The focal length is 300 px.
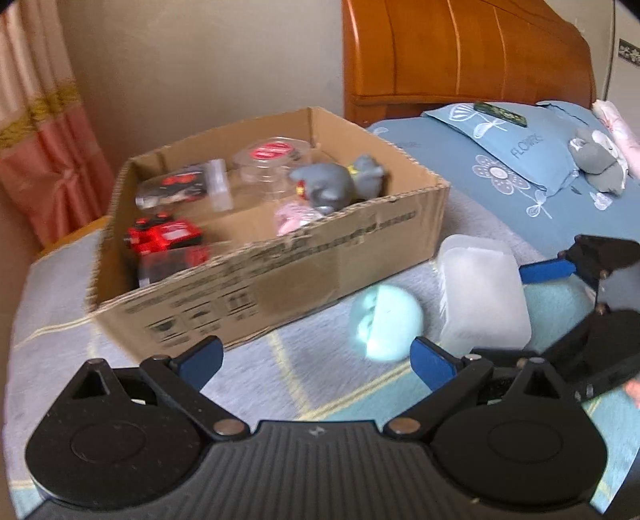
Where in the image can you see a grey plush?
(596, 159)

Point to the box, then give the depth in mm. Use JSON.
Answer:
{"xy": [321, 264], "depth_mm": 186}

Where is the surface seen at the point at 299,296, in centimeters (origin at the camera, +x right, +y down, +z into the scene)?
(-1.1, 1.8, 19.7)

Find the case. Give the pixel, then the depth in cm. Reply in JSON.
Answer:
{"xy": [386, 323], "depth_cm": 18.7}

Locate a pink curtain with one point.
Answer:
(40, 152)

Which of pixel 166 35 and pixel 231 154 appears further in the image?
pixel 166 35

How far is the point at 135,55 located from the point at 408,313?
0.885m

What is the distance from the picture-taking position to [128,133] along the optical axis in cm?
67.5

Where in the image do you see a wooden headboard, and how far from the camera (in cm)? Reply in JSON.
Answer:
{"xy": [460, 53], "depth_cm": 67.0}

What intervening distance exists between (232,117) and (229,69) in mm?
153

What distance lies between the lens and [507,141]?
57.3 cm

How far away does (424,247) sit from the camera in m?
0.227

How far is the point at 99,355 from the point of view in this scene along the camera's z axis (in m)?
0.193

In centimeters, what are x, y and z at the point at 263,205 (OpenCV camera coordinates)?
(-5.4, -6.4, 29.4)

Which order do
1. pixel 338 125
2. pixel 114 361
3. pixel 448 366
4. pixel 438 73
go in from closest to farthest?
pixel 448 366 → pixel 114 361 → pixel 338 125 → pixel 438 73

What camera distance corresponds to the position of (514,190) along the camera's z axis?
1.704ft

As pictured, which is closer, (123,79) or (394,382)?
(394,382)

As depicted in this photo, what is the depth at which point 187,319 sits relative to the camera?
6.49 inches

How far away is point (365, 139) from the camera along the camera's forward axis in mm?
276

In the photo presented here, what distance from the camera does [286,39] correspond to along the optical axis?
0.671 meters

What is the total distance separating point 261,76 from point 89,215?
60.3cm

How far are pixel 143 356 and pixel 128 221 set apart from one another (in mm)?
143
